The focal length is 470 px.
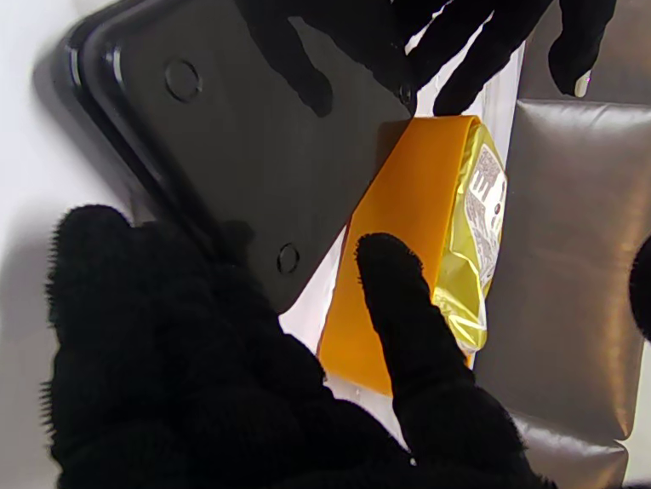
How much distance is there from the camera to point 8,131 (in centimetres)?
12.6

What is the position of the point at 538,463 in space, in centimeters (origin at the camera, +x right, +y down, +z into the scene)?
(24.5, 25.2, 52.3)

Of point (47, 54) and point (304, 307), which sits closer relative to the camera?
point (47, 54)

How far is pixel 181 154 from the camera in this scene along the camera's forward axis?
10.9cm

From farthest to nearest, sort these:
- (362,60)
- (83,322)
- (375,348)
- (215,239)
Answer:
(375,348) > (362,60) > (215,239) > (83,322)

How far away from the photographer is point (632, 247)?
0.488m

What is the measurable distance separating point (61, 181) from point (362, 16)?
11.8 cm

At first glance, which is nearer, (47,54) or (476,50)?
(47,54)

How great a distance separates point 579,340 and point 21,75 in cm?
55.3

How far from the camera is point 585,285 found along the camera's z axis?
51.1 cm

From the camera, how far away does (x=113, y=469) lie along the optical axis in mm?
65

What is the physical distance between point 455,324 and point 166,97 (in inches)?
6.93

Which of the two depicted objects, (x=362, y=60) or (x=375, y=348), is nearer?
(x=362, y=60)

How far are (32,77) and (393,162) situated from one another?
165 millimetres

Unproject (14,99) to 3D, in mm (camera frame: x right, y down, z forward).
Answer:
(-80, -38, 125)

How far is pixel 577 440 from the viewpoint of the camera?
0.500 m

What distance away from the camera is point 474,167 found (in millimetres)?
249

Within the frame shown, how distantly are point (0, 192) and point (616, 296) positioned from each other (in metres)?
0.551

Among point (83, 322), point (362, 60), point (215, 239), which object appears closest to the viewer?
point (83, 322)

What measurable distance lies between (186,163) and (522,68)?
60.7cm

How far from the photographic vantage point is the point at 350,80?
167 millimetres

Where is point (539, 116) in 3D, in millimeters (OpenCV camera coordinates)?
(276, -165, 566)

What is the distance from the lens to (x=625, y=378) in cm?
47.7
